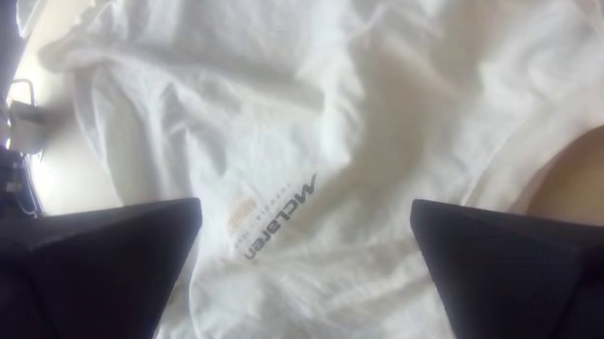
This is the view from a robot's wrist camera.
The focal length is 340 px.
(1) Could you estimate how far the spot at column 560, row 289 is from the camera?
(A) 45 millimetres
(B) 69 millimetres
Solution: (A) 45 millimetres
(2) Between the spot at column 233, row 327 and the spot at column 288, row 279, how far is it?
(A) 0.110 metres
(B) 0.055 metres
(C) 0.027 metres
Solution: (B) 0.055 metres
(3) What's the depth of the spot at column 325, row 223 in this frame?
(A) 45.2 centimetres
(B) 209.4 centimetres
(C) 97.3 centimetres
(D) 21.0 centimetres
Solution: (D) 21.0 centimetres
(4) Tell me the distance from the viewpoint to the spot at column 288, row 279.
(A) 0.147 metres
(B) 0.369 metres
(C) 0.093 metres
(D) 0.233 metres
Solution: (D) 0.233 metres
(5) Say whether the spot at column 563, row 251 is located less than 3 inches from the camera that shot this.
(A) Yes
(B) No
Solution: (A) Yes
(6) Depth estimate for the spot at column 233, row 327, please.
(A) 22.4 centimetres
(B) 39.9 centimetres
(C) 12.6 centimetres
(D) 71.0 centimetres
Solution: (A) 22.4 centimetres
